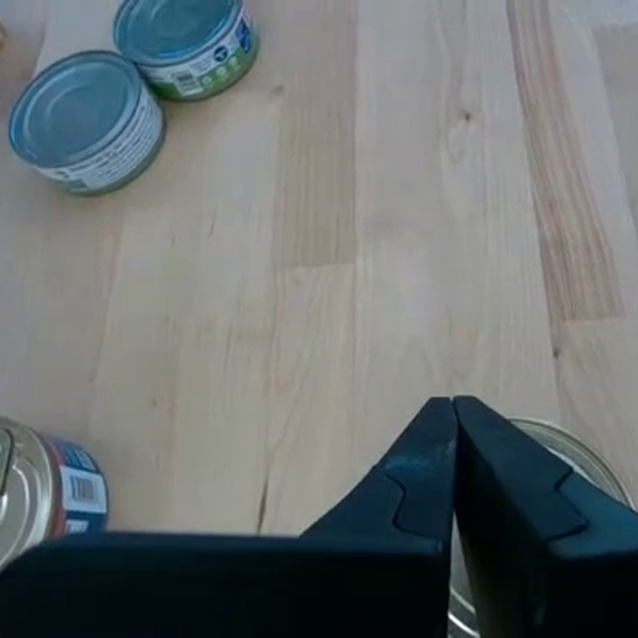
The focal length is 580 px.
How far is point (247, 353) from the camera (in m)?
0.291
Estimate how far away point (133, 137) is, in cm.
33.1
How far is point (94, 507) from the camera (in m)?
0.262
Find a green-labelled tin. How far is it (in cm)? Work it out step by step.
Location: (186, 38)
Opposite edges: (119, 50), (257, 50)
Size in the image = 257 - 119 = 138 px
Actual size: about 8.2 cm
Depth = focal length * actual size / size in the image = 580 * 8.2 / 138 = 34.5 cm
